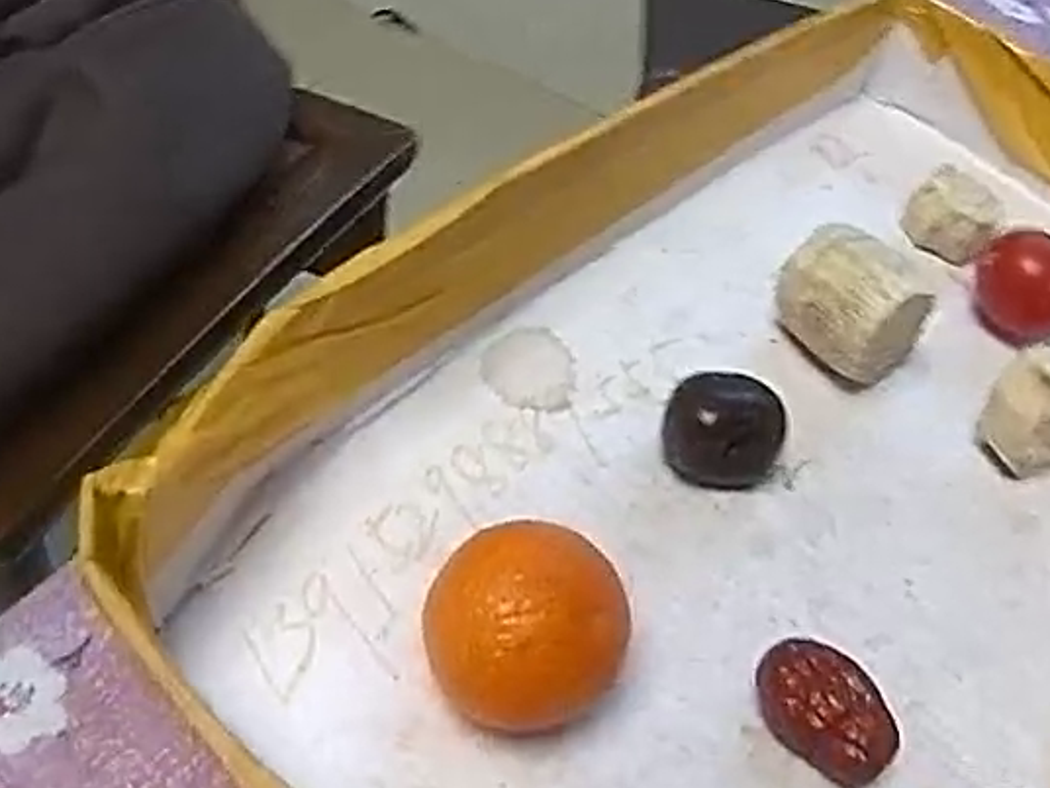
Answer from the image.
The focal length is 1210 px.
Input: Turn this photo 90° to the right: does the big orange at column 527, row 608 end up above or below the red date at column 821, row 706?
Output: above
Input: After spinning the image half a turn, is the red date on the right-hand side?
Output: no
